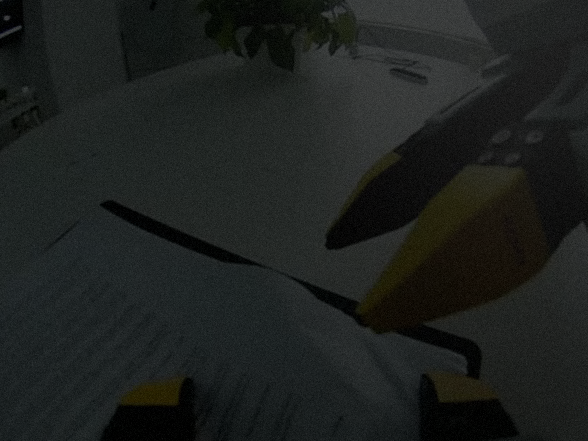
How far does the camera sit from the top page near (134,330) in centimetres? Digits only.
13.5
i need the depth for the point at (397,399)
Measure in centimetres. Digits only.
9.9
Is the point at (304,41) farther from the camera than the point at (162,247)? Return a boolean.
True
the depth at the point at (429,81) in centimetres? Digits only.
67.7
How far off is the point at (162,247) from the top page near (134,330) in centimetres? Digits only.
6.6
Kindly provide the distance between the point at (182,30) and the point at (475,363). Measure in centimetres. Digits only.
312.4
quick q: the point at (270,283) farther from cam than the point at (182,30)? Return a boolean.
False
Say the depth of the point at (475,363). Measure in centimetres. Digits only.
12.1
